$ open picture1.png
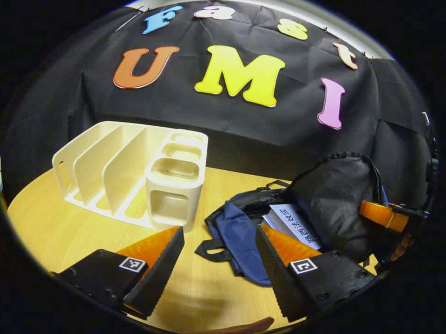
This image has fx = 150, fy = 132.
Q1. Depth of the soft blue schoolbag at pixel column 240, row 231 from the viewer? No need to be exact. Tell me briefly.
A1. It's about 11 inches away.

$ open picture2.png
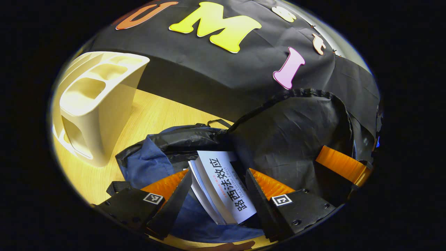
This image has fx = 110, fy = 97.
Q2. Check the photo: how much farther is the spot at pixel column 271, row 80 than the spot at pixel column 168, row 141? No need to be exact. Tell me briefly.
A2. Something like 11 inches.

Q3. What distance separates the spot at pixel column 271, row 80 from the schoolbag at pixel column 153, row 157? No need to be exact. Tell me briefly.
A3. Looks like 23 inches.

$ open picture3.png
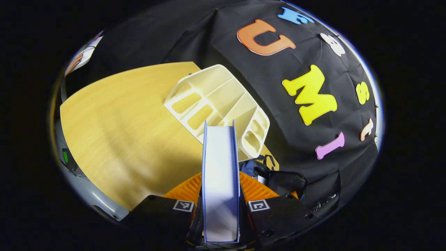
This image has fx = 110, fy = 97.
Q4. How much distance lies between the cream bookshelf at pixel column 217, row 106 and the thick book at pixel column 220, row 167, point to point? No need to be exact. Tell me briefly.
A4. Roughly 16 inches in a straight line.

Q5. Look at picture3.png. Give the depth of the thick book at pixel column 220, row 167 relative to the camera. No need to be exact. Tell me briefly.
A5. 5 inches from the camera.

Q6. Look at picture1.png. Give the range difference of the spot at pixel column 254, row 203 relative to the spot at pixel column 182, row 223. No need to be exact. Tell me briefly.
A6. Around 3 inches deeper.

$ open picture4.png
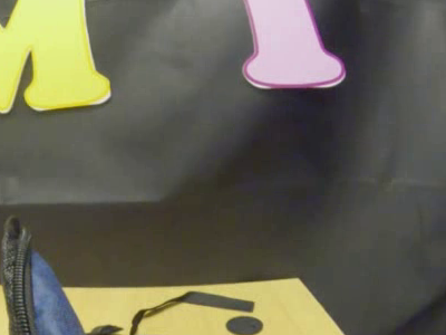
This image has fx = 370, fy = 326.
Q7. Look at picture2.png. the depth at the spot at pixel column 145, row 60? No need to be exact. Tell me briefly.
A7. 6 inches, roughly.

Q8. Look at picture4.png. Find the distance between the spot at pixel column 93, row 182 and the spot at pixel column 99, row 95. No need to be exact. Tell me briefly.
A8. Estimated: 6 inches.

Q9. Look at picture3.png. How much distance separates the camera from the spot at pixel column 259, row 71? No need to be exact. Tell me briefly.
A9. That's 20 inches.

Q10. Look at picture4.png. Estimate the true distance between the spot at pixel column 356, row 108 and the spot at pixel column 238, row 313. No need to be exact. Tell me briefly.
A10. Somewhere around 16 inches.

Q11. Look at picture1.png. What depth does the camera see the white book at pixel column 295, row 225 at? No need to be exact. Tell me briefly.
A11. Estimated at 10 inches.

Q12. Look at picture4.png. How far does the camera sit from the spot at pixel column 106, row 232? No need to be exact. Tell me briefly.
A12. 22 inches.

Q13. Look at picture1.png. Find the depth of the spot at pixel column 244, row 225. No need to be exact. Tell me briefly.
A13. Roughly 11 inches from the viewpoint.

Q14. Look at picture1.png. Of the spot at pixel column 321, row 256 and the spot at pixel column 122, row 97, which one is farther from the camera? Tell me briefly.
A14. The spot at pixel column 122, row 97 is further away.

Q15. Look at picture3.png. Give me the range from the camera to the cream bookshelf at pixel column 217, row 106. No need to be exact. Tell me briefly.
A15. 19 inches from the camera.

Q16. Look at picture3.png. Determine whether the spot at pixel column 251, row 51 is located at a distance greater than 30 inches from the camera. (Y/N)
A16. N

